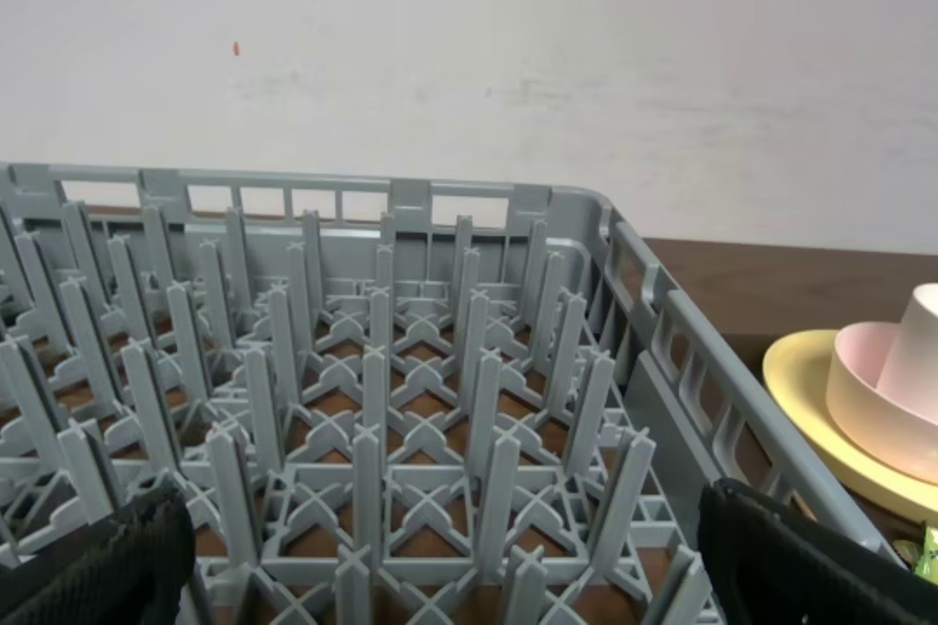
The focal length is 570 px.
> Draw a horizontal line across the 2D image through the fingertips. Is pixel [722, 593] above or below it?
below
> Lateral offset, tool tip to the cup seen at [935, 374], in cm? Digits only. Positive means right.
27.4
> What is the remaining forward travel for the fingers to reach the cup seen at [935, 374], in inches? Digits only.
7.5
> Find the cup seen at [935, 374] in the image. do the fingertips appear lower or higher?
lower
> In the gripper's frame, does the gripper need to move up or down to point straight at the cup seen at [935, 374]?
down
